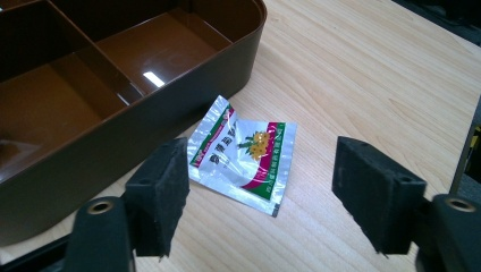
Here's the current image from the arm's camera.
- camera depth of the brown tray near 87,107: 19.3 cm
- gripper opening for the small foil packet near 239,150: 7.7 cm
- camera range to the small foil packet near 239,150: 19.5 cm
